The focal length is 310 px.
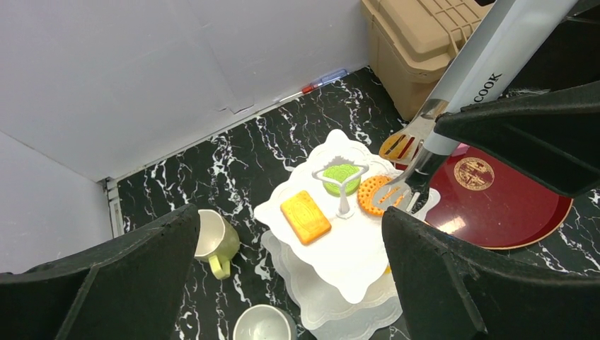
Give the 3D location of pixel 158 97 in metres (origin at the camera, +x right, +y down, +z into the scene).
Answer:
(-0.285, -0.159, 0.639)

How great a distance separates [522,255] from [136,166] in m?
0.82

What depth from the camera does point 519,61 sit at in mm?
145

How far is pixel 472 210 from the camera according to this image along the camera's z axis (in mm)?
556

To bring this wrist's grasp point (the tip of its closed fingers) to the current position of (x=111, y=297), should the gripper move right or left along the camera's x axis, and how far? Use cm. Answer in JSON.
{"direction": "left", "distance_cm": 4.5}

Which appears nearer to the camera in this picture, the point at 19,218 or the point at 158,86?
the point at 19,218

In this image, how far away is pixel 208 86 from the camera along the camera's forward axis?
0.67 m

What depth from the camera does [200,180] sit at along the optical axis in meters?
0.69

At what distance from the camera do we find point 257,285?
567 mm

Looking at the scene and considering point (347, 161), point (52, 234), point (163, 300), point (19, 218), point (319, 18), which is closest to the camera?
point (163, 300)

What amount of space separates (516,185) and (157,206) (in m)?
0.73

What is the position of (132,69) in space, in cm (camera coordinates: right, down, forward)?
(-30.5, -19.6, 57.2)

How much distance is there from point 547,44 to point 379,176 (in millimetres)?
194

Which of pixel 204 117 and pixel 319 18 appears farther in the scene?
pixel 204 117

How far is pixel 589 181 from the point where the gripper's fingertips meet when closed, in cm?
15.2

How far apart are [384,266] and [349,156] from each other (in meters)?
0.13

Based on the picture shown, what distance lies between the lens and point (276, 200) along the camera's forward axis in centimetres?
35.0

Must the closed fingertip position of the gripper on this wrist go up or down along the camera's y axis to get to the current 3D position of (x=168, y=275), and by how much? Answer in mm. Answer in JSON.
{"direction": "down", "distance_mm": 20}

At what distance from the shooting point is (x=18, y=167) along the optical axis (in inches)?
21.59

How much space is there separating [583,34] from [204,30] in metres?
0.56

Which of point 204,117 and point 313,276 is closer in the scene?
point 313,276

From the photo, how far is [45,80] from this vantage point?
52.2cm

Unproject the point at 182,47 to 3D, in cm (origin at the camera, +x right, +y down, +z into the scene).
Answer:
(-21.4, -23.9, 57.9)

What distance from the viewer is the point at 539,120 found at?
0.486 feet

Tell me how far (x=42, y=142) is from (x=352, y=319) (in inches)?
26.76

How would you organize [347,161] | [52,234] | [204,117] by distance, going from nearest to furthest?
[347,161], [52,234], [204,117]

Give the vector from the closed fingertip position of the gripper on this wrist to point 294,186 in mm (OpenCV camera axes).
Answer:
(3, -2, 207)
